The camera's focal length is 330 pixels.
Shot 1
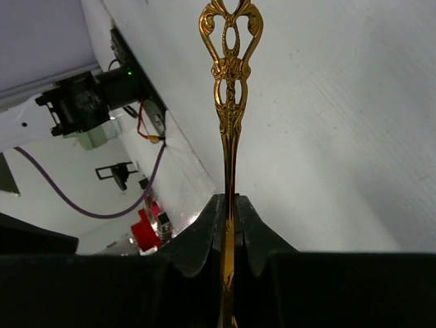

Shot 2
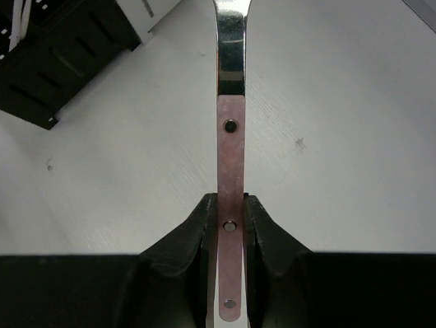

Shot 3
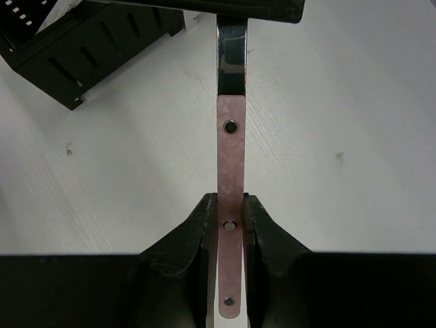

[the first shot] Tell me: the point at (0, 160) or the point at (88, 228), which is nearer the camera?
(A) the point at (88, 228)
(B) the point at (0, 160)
(B)
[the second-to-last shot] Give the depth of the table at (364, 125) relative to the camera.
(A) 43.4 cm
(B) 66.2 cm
(A)
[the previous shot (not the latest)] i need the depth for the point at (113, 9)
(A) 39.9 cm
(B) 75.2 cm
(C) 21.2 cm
(A)
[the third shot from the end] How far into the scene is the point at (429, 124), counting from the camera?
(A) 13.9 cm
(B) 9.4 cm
(A)
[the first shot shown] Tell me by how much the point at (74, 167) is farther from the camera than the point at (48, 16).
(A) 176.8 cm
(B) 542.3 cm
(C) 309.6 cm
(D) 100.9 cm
(C)
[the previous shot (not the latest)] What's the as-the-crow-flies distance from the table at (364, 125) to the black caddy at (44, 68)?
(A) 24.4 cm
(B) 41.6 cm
(B)
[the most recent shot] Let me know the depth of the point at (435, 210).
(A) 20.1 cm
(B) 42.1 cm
(B)
